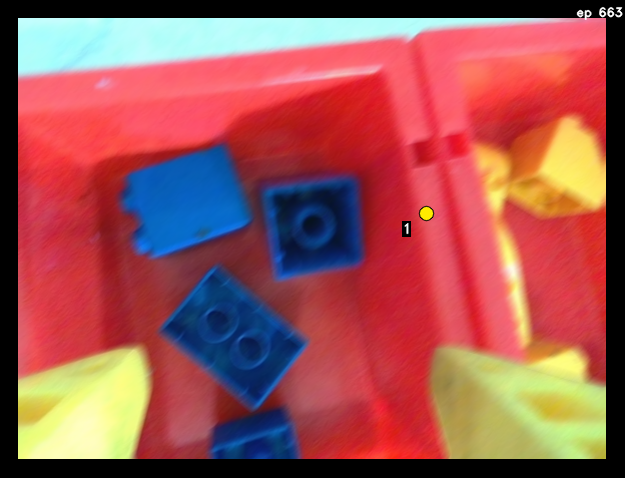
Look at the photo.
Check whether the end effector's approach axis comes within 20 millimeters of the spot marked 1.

no

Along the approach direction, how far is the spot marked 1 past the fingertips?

around 29 millimeters

